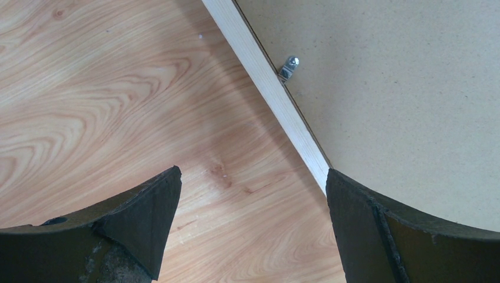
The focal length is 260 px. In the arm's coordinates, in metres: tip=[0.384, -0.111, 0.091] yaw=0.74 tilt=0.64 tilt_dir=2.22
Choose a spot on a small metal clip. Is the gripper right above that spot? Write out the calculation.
Small metal clip: pixel (290, 65)
Going straight down, the gripper lands at: (245, 140)
Offset right in the picture: about 0.035 m
Offset up in the picture: about 0.065 m
Picture right, in the arm's axes = (cos(yaw), sin(yaw)) = (cos(0.74), sin(0.74)) = (0.738, 0.674)
Picture up, in the arm's axes = (-sin(yaw), cos(yaw)) = (-0.674, 0.738)
Move = offset right * picture right + offset up * picture up = 0.035 * (0.738, 0.674) + 0.065 * (-0.674, 0.738) = (-0.018, 0.072) m
New position = tip + move = (0.384, -0.111) + (-0.018, 0.072) = (0.366, -0.039) m
Length of the move = sqrt((-0.018)^2 + 0.072^2) = 0.074 m
Lined up (within 0.02 m)? 0.074 >= 0.02, so no
